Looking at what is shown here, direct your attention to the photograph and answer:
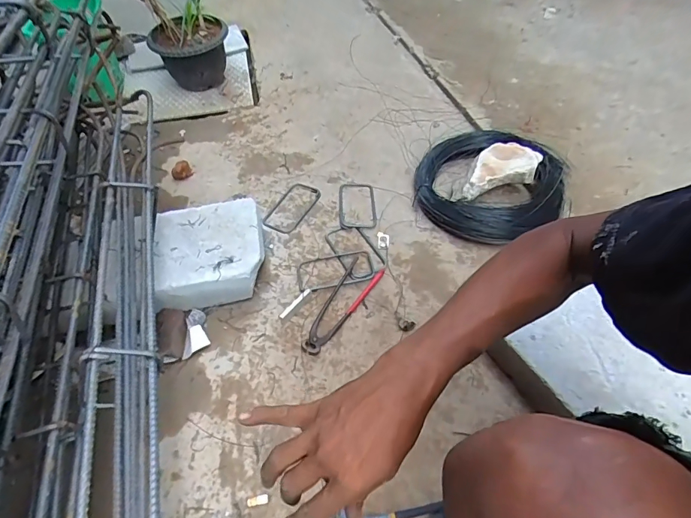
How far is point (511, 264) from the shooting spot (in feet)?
1.278

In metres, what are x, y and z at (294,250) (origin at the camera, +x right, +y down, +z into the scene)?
(-0.103, -0.017, 0.848)

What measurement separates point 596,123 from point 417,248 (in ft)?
1.985

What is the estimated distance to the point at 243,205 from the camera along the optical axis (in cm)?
81.8

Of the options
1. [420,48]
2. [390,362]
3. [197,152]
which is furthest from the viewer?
[420,48]

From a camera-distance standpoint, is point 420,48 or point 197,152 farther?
point 420,48

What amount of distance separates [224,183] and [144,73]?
22.95 inches

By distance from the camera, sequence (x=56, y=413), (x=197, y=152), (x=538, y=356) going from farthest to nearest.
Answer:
1. (x=197, y=152)
2. (x=538, y=356)
3. (x=56, y=413)

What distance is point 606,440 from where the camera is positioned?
0.669 feet

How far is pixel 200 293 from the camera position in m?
0.729

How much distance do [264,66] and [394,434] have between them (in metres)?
1.289

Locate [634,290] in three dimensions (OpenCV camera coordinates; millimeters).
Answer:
(216, 23, 315)

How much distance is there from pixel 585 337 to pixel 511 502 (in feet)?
1.648

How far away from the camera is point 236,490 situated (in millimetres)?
575

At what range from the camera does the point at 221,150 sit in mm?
1077

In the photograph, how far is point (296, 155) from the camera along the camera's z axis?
1.037 m

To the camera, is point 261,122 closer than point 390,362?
No

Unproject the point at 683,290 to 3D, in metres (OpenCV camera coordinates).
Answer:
(0.216, 0.020, 0.270)

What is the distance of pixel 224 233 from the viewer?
30.43 inches

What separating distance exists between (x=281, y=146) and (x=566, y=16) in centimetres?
109.1

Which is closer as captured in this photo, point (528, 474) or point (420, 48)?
point (528, 474)

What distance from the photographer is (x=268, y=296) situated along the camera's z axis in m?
0.776

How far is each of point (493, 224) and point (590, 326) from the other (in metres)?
0.255
